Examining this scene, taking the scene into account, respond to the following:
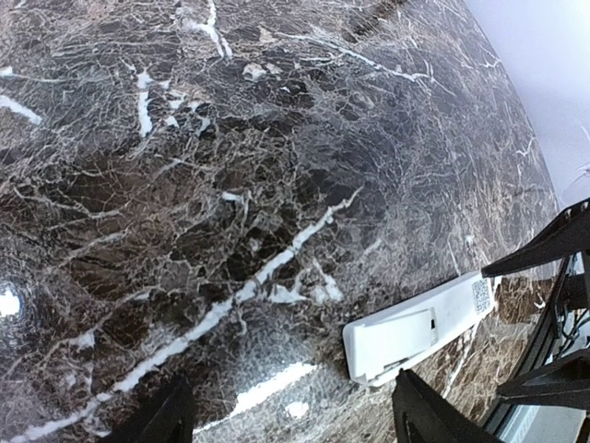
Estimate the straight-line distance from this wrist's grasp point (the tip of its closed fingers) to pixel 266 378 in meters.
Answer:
0.054

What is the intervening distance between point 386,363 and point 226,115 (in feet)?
0.517

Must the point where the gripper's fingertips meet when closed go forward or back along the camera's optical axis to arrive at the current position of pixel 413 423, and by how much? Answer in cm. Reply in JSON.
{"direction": "back", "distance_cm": 2.9}

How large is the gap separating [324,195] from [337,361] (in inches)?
3.71

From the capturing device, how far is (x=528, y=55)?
0.461 meters

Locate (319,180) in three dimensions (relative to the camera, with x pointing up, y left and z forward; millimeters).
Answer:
(24, -19, 182)

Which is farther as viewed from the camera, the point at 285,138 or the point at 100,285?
the point at 285,138

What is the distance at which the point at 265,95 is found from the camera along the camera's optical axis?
17.7 centimetres

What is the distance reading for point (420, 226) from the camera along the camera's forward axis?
0.717 ft

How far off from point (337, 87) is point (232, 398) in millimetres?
203

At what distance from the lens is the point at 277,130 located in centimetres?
17.5

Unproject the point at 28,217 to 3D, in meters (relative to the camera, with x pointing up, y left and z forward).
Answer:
(0.002, 0.111, 0.104)

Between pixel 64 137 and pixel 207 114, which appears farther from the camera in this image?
pixel 207 114

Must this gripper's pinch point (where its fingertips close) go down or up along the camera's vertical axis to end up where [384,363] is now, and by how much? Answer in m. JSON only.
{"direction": "down", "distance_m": 0.020}

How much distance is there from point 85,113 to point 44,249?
6.7 cm

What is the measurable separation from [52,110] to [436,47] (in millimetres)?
397

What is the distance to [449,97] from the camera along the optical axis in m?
0.298

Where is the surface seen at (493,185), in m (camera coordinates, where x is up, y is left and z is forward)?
(0.041, -0.234, 0.305)

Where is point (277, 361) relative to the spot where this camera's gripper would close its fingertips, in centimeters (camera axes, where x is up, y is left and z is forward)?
(-1.4, 0.7, 5.3)

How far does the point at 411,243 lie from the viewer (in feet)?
0.687

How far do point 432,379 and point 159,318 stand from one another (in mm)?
191

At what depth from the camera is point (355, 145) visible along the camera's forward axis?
20.3 centimetres

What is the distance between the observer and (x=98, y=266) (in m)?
0.116

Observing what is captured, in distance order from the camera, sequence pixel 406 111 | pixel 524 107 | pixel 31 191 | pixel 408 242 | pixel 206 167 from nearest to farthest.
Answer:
pixel 31 191 < pixel 206 167 < pixel 408 242 < pixel 406 111 < pixel 524 107

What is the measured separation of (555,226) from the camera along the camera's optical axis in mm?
129

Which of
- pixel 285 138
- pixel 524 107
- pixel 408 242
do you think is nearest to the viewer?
pixel 285 138

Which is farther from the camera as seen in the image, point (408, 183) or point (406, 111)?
point (406, 111)
